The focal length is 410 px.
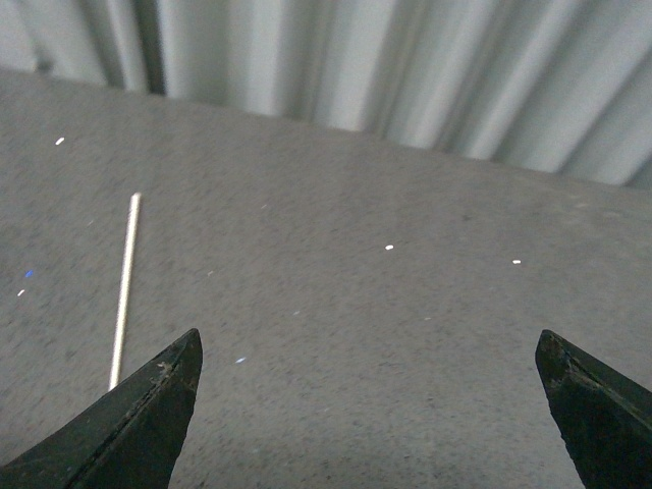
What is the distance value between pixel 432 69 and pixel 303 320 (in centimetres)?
41.3

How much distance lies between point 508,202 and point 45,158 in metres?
0.590

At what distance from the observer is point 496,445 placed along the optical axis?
33.2 cm

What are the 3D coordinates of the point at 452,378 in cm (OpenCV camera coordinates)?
(11.4, 11.7, 36.6)

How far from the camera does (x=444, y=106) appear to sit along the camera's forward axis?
0.594 m

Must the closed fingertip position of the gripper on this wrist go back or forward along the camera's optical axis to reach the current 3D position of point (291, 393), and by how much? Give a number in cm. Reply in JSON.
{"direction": "forward", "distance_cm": 22.7}

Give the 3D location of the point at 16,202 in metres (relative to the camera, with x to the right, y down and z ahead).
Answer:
(-0.309, -0.047, 0.400)

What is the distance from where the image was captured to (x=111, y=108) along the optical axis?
537 millimetres

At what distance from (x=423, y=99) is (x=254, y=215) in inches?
12.79

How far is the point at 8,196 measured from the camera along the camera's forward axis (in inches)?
15.88

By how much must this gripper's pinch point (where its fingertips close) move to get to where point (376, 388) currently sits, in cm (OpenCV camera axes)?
(3.5, 9.6, 24.4)

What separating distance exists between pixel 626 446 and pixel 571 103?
0.667 metres

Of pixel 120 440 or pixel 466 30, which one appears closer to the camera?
pixel 120 440

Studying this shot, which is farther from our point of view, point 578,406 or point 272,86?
point 272,86

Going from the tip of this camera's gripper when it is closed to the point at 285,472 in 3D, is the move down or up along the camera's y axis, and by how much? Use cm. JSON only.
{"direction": "down", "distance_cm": 13.7}

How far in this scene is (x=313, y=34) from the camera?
22.48 inches

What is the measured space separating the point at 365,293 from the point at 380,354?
6.6 centimetres

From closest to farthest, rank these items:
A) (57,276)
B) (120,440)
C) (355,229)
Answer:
(120,440) → (57,276) → (355,229)

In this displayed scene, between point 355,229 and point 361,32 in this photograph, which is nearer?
point 355,229

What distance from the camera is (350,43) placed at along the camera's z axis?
21.73 inches

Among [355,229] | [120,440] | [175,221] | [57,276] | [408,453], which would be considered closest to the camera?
[120,440]

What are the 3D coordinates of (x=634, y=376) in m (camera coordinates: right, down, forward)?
(0.314, 0.130, 0.410)

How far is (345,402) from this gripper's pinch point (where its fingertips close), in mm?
253

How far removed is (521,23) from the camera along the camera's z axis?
542 millimetres

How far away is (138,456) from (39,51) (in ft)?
2.200

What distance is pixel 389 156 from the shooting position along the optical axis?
59.5 centimetres

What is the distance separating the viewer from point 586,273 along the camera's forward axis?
50.5 cm
